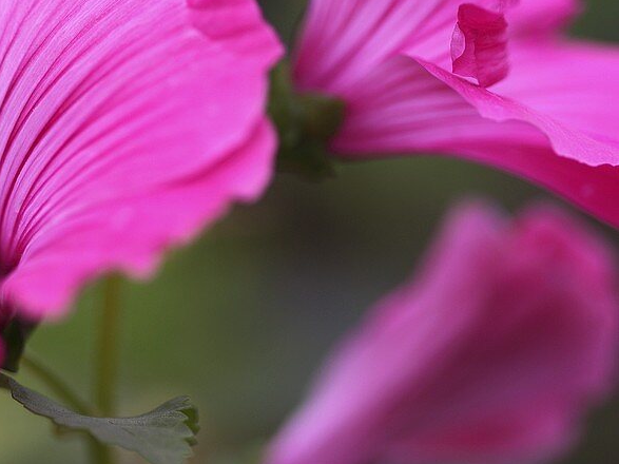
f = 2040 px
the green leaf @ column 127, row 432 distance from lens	195 mm
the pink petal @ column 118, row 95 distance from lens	196 mm
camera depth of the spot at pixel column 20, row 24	212 mm
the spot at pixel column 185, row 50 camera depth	192 mm
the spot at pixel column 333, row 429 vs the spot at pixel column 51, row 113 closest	The spot at pixel column 51, row 113
